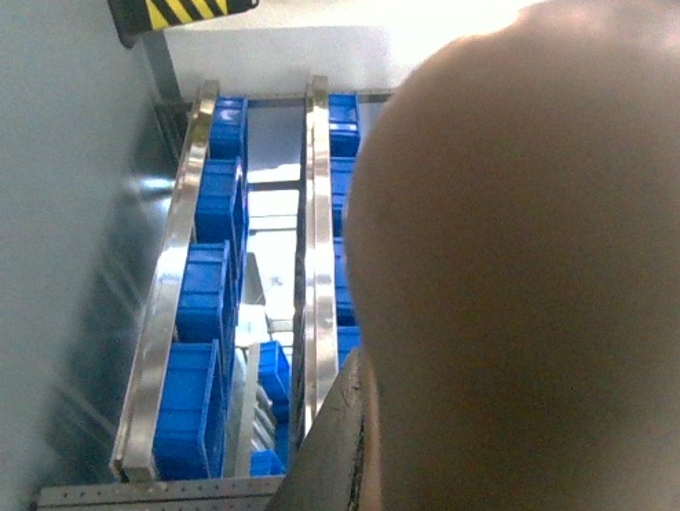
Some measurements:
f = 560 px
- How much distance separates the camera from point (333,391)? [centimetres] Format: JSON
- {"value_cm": 9.9}
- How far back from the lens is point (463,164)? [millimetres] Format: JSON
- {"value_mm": 55}
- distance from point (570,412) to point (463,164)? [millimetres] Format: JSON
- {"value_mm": 27}
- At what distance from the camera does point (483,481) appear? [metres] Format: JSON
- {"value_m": 0.059}
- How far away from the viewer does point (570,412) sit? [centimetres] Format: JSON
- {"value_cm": 5.4}
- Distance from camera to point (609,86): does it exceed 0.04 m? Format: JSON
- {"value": true}
